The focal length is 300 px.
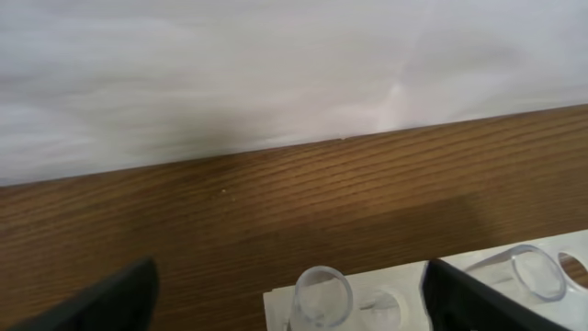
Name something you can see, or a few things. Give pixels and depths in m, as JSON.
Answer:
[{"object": "test tube", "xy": [322, 296], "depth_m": 0.201}, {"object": "white wall", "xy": [277, 74], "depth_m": 0.214}]

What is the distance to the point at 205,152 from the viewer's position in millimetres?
268

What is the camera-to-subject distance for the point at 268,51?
0.651ft

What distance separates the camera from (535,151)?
28.2cm

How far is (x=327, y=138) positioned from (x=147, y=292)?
0.725 ft

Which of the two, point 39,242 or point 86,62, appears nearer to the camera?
point 86,62

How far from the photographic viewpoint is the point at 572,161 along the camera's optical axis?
276mm

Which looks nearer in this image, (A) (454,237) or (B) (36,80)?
(B) (36,80)

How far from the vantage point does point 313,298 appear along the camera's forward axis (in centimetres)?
20.1

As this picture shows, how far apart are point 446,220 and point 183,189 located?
219 mm

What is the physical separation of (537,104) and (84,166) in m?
0.443

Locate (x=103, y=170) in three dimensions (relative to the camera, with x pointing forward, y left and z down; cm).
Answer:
(26.1, 16.3, 0.3)

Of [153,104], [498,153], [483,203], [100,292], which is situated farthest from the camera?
[498,153]

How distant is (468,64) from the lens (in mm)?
244

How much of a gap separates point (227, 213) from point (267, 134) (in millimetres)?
77

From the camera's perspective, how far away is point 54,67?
0.179m

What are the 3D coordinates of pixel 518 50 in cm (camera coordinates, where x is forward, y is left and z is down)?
(24.3, -18.9, -9.6)

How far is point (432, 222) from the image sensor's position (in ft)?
0.782
